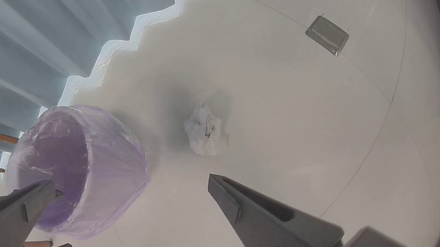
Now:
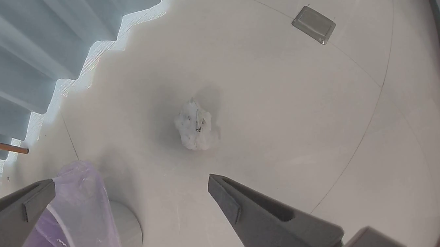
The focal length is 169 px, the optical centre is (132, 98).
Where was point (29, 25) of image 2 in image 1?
[42, 22]
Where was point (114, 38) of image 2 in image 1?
[127, 37]
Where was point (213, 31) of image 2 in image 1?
[226, 36]
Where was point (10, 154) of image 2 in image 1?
[17, 147]
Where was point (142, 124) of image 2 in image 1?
[151, 126]
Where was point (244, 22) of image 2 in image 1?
[258, 28]
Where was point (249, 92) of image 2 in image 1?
[259, 100]
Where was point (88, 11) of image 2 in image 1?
[102, 10]
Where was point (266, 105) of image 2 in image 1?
[276, 114]
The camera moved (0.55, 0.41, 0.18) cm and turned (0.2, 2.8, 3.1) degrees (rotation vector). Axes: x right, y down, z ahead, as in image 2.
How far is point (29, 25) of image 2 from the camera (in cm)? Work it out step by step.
In image 1: (42, 22)
Lens distortion: too large to triangulate
Depth: about 44.6 cm
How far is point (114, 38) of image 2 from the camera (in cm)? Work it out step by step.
In image 1: (127, 37)
Lens distortion: small
Corrected for the turn = (127, 37) rotated by (-0.2, -2.8, -3.1) degrees = (115, 38)
Parallax in x = 115 - 114 = 1 px, too small to triangulate
Depth: about 63.4 cm
